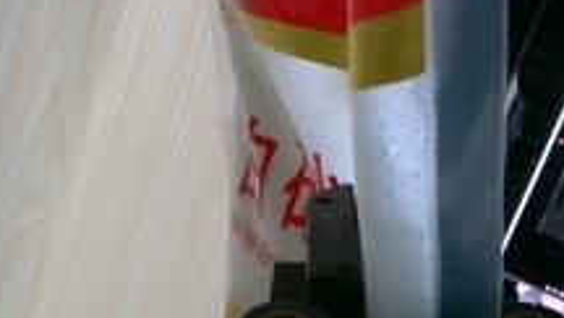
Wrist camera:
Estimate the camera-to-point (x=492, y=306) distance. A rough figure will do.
Approximately 64 millimeters
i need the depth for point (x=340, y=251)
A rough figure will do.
Approximately 87 millimeters
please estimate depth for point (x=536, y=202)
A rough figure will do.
Approximately 1507 millimeters
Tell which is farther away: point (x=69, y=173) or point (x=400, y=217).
Point (x=69, y=173)
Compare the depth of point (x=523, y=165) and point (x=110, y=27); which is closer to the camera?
Point (x=110, y=27)
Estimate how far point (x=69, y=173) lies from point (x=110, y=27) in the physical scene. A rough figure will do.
Approximately 84 millimeters
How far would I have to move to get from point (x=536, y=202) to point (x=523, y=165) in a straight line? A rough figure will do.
Approximately 107 millimeters
